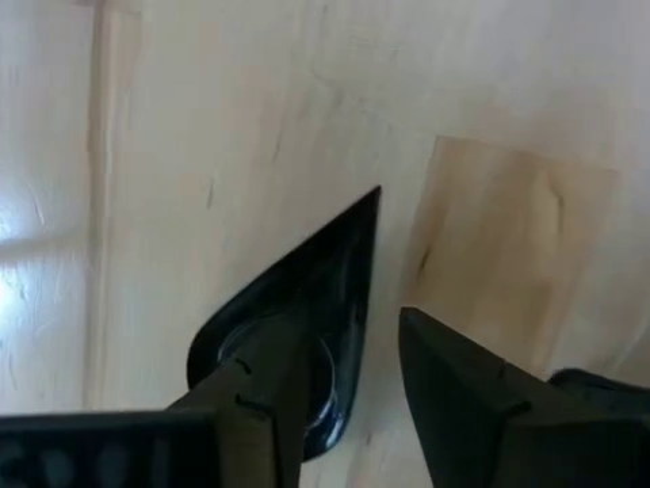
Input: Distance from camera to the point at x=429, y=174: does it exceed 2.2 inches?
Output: yes
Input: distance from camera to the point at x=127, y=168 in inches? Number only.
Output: 5.4
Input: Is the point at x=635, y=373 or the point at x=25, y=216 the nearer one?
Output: point at x=635, y=373
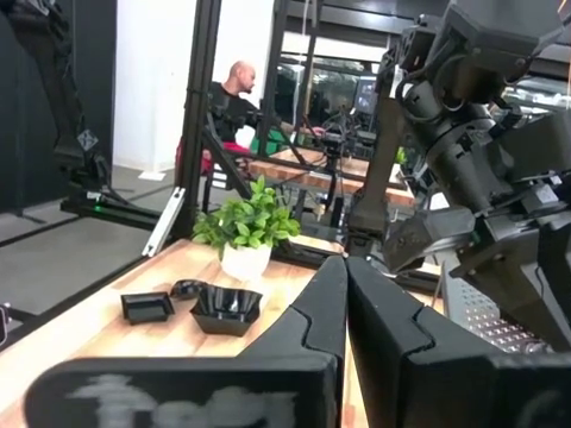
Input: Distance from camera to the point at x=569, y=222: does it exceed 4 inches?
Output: yes
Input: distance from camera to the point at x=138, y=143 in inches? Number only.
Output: 163.3
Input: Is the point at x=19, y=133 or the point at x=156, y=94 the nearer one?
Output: point at x=19, y=133
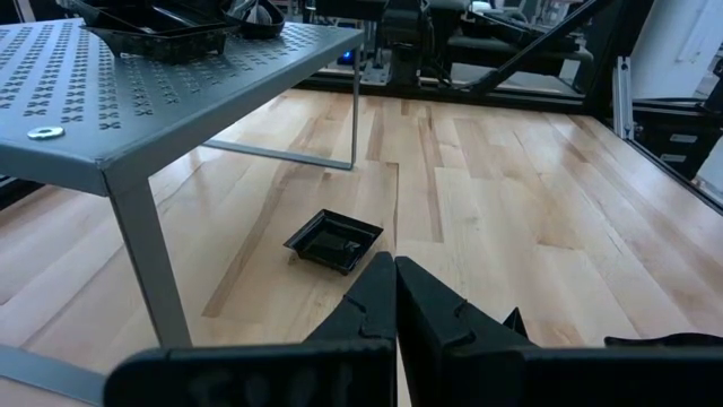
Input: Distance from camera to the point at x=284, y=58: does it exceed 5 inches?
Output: yes
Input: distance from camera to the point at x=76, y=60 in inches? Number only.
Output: 8.3
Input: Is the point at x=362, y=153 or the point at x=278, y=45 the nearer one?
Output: point at x=278, y=45
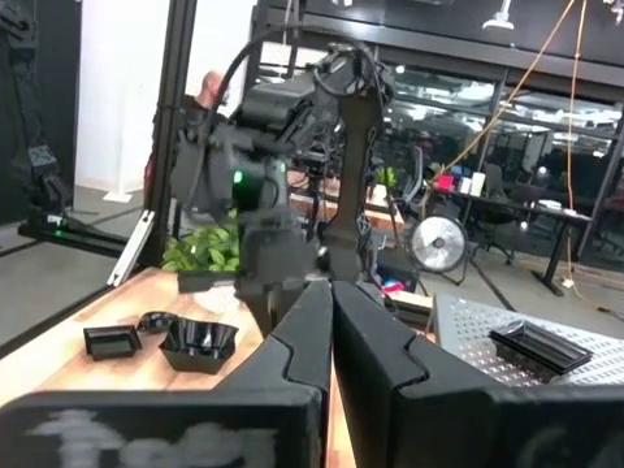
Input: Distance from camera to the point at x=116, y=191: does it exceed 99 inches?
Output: yes
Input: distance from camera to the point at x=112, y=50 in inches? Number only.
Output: 145.3
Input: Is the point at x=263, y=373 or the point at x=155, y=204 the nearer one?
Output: point at x=263, y=373
